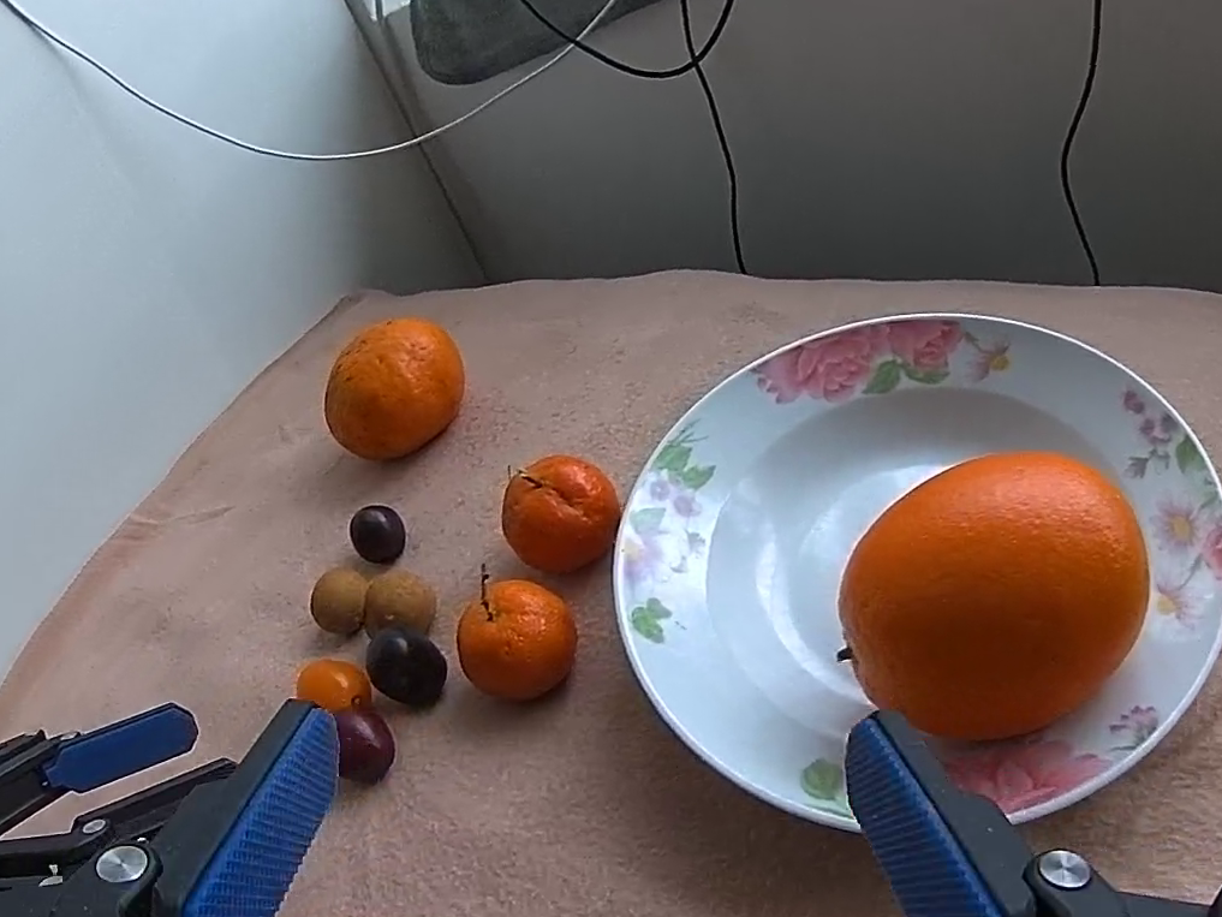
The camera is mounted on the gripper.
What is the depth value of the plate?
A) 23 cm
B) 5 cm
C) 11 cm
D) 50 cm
A)
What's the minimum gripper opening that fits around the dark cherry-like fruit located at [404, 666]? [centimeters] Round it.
3 cm
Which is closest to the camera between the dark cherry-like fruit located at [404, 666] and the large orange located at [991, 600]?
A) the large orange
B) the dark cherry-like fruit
A)
